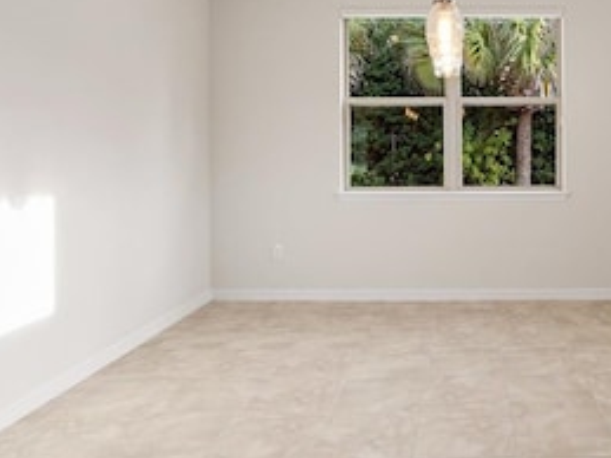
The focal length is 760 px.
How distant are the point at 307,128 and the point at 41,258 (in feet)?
8.20

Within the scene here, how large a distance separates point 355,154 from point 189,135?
4.01 feet

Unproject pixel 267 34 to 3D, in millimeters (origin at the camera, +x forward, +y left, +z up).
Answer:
(5906, 271, 1490)

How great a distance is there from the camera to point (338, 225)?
595 cm

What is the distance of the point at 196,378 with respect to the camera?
4.21 meters

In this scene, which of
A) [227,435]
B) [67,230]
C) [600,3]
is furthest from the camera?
[600,3]

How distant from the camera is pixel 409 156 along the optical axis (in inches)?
233

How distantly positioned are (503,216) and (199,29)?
265 cm

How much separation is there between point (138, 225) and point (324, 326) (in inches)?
51.7

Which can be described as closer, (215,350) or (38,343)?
(38,343)

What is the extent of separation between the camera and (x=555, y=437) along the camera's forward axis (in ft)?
9.79

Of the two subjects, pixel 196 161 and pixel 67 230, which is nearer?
pixel 67 230

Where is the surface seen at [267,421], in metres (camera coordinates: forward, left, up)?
(3.48, 0.13, -0.81)

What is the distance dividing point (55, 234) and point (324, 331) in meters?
1.76

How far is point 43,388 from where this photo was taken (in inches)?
156

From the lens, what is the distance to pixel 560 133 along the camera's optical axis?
556 centimetres

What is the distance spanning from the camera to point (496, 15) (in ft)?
18.2

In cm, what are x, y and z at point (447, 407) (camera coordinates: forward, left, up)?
(345, -64, -79)

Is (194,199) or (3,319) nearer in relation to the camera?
(3,319)

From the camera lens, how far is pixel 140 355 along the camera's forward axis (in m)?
4.77

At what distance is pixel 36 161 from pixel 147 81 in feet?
4.28

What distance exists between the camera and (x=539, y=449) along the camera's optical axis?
2885mm

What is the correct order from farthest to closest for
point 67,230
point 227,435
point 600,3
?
point 600,3
point 67,230
point 227,435
